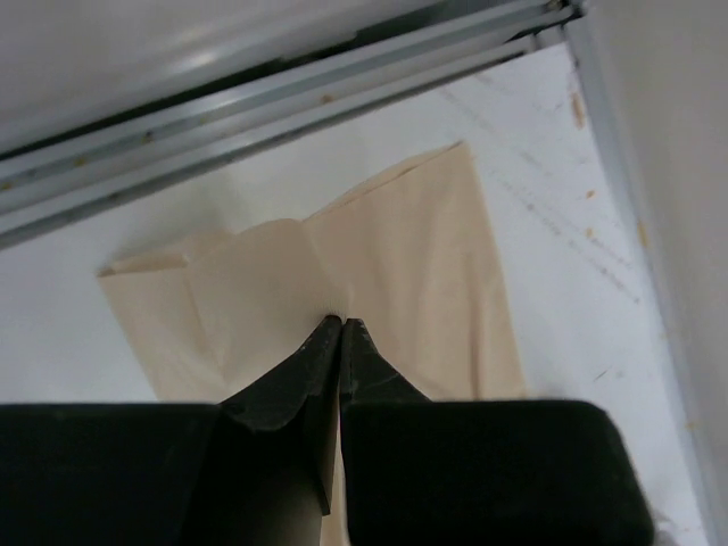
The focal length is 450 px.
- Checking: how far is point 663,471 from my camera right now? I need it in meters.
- 0.444 m
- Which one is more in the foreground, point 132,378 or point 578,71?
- Point 132,378
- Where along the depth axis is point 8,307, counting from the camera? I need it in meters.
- 0.275 m
